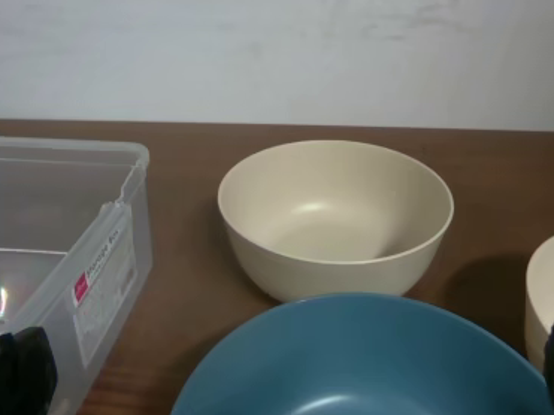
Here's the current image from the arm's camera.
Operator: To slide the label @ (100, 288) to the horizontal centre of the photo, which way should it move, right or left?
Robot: Right.
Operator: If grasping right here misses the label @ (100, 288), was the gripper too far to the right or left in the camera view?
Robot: Right.
